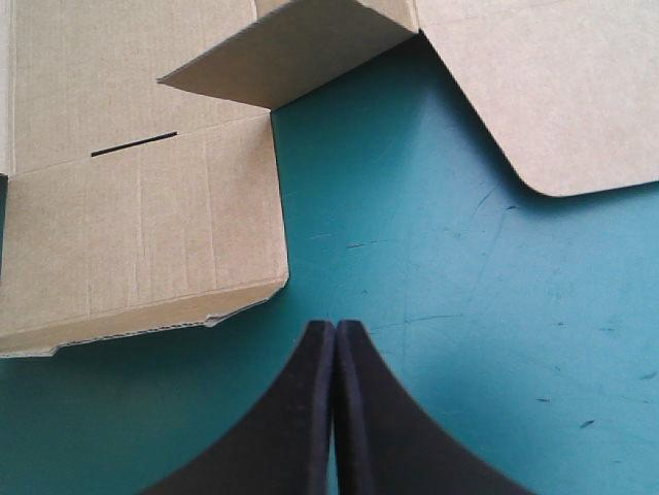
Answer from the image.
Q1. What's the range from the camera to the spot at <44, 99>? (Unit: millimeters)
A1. About 337 millimeters from the camera.

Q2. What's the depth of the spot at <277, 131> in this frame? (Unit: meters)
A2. Roughly 0.28 meters.

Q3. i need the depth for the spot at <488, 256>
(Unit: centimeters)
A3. Somewhere near 23 centimeters.

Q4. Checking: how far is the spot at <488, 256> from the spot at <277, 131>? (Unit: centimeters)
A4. Around 13 centimeters.

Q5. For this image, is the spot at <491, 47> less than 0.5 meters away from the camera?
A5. yep

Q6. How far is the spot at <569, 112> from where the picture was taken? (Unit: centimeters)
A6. It's 22 centimeters away.

